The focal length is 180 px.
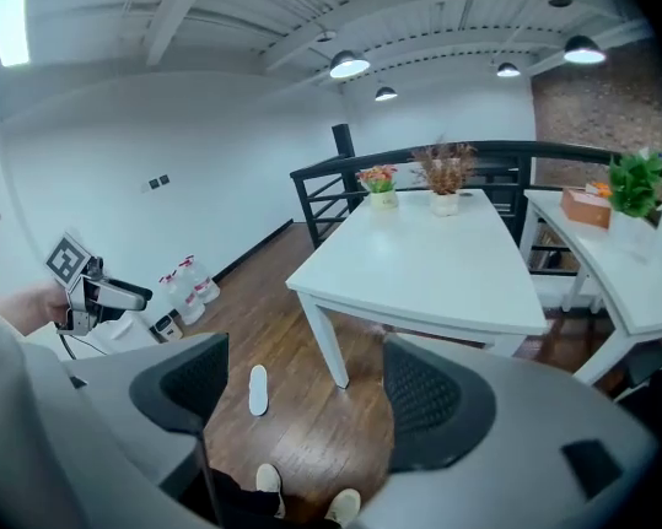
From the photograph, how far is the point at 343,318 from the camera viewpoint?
1369mm

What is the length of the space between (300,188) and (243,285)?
1.32m

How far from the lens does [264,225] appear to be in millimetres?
2725

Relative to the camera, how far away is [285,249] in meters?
2.48

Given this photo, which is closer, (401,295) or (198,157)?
(401,295)

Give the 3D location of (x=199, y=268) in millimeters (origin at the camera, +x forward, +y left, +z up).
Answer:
(1785, 1472, -62)

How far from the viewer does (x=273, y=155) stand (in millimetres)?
2642

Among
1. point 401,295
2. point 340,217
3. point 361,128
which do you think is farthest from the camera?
point 361,128

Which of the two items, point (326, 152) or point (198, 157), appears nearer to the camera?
point (198, 157)

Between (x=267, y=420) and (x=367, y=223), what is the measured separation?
3.807 ft

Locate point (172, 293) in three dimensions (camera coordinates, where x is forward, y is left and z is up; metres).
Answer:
(1.476, 1.581, -0.330)

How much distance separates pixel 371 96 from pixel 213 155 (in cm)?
439.1

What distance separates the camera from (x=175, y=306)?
152.9 cm

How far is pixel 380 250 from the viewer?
21.89 inches

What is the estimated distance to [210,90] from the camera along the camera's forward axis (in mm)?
1541

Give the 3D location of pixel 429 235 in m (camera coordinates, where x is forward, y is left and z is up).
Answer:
(0.555, -0.312, 0.089)

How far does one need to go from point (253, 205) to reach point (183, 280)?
1453mm

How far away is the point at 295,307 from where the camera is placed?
1.57 metres

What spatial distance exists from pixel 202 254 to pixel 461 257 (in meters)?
2.44

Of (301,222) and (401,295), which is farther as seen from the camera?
(301,222)

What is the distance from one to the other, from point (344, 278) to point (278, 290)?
1443 mm

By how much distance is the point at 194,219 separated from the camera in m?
1.81

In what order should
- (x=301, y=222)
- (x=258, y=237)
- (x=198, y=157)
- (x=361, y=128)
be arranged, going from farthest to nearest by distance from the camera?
(x=361, y=128) > (x=301, y=222) > (x=258, y=237) > (x=198, y=157)
